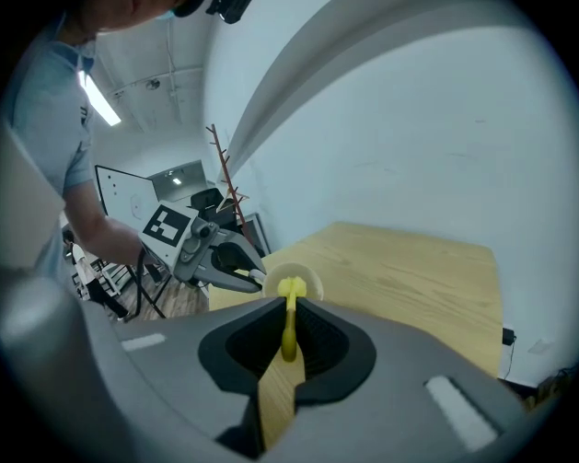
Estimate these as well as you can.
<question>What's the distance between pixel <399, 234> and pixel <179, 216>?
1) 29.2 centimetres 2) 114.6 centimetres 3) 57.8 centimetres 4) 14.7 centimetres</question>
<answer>3</answer>
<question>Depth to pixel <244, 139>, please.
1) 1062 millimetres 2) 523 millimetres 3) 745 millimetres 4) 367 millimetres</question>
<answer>1</answer>
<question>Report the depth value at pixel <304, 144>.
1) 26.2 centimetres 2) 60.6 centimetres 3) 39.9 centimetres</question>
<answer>2</answer>
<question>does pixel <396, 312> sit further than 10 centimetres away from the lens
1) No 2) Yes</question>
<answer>2</answer>
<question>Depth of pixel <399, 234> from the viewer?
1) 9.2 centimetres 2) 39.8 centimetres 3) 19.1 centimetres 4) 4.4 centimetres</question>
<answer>2</answer>
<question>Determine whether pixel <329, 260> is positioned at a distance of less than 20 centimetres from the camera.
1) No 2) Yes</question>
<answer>1</answer>
